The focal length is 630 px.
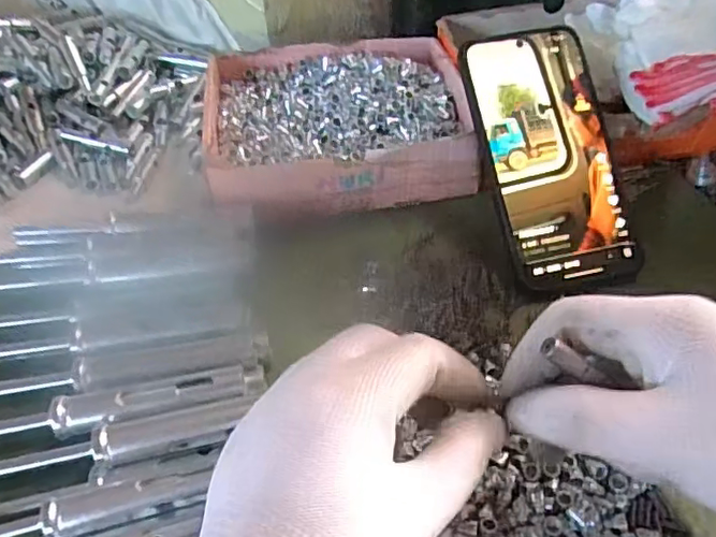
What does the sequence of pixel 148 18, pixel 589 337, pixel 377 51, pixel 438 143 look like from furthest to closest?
pixel 148 18 > pixel 377 51 > pixel 438 143 > pixel 589 337

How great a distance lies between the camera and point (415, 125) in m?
0.414

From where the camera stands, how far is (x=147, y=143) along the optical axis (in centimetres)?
48.3

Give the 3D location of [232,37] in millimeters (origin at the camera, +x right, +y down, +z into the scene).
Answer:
(-110, -202, 550)

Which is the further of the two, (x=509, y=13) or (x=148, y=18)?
(x=148, y=18)

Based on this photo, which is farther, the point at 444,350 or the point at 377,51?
the point at 377,51

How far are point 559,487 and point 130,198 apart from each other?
13.28 inches

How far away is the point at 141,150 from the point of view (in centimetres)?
47.7

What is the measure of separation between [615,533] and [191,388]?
20.0 cm

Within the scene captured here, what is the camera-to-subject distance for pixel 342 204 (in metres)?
0.405

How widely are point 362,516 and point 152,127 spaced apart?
395mm

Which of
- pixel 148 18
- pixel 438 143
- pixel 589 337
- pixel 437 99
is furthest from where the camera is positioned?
pixel 148 18

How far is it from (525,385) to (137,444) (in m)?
0.172

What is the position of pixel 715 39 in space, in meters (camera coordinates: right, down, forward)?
(0.198, -0.127, 0.344)

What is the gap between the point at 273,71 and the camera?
47.0 centimetres

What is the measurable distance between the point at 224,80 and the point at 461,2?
0.200m

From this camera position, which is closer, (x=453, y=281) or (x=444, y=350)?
(x=444, y=350)

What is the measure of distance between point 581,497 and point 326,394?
0.473 ft

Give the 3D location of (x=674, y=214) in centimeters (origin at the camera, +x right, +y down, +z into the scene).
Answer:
(20.2, -3.5, 39.8)

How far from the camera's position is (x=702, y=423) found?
0.197m

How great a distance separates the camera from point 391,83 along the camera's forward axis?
43.5cm

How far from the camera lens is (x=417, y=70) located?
1.492ft

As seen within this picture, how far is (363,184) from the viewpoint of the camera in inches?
15.50
